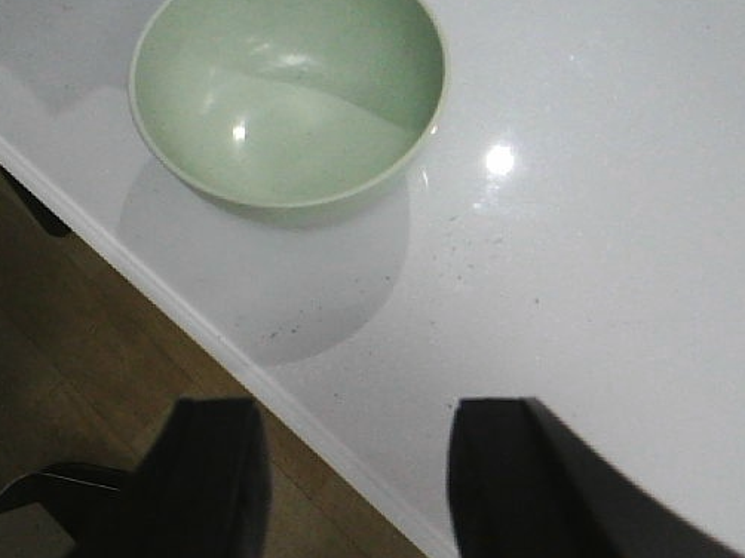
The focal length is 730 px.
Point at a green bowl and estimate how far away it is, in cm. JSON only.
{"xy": [288, 82], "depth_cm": 35.5}
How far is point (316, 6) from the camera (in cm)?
34.4
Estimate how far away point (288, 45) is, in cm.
35.4
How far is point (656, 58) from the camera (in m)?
0.38
